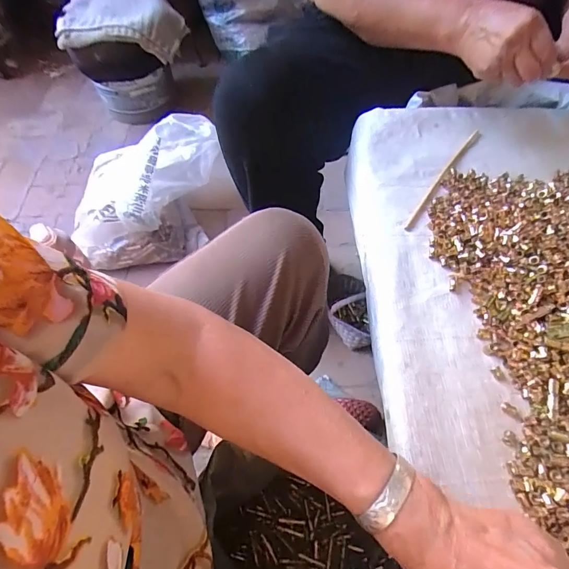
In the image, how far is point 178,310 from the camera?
0.27 metres

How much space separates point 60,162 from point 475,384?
1208 millimetres

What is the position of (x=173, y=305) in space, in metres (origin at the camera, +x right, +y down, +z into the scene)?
(-0.077, 0.015, 0.267)

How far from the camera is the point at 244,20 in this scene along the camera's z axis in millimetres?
1113

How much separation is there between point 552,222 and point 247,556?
0.58m

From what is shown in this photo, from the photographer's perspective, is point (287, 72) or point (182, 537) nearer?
point (182, 537)

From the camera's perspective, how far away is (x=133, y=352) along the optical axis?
9.51 inches

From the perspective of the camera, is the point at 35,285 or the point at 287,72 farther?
the point at 287,72

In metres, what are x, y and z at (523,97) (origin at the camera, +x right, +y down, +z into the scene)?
(0.417, -0.326, 0.678)

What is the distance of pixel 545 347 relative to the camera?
14.78 inches

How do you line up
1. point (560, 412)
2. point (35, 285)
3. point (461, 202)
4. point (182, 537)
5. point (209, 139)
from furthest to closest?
point (209, 139) → point (461, 202) → point (560, 412) → point (182, 537) → point (35, 285)

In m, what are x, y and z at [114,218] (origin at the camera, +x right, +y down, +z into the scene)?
(-0.368, -0.142, 0.840)

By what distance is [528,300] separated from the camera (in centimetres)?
40.1

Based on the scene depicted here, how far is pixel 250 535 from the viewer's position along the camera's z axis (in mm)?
560

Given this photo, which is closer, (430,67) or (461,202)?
(461,202)

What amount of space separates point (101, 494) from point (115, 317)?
0.09 m

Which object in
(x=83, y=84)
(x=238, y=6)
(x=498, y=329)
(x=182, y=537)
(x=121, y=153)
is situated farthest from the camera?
(x=83, y=84)

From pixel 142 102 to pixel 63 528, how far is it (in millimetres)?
1149

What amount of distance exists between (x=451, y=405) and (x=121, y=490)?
0.29 m

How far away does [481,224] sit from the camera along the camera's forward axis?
1.450 feet

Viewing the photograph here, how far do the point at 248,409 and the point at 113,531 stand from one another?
0.10 m

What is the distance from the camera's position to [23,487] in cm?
17.5

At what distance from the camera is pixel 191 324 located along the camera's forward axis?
264 mm
